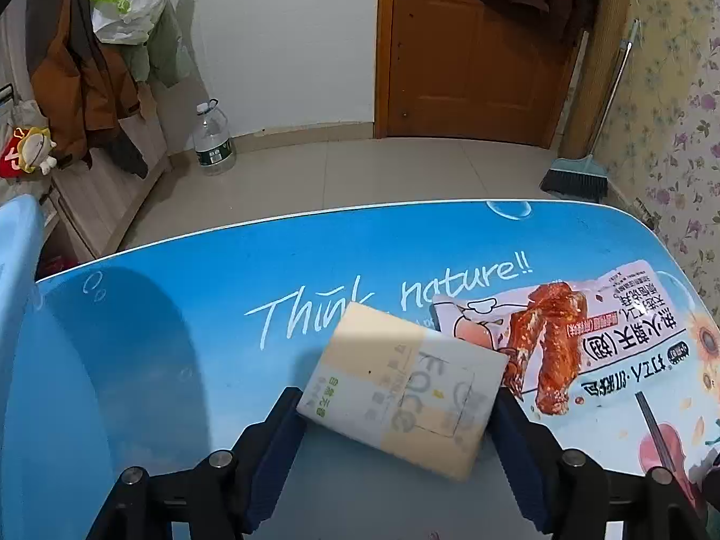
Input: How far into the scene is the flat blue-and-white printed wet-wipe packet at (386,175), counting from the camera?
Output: No flat blue-and-white printed wet-wipe packet in view, so I can't say.
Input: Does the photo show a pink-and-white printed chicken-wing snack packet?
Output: yes
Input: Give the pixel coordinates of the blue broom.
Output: (579,175)
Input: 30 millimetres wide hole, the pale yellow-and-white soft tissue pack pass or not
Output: no
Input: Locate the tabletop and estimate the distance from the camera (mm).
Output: (345,533), 97 millimetres
